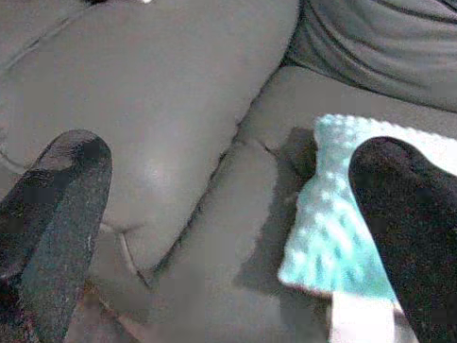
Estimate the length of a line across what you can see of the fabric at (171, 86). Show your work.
Real size ≈ 23.5 cm
Opposite edges: (82, 16), (233, 135)
Apparent size = sqrt((233 - 82)^2 + (135 - 16)^2) = 192 px
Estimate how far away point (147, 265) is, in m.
0.369
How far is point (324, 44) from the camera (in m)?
0.651
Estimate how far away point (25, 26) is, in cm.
44.8
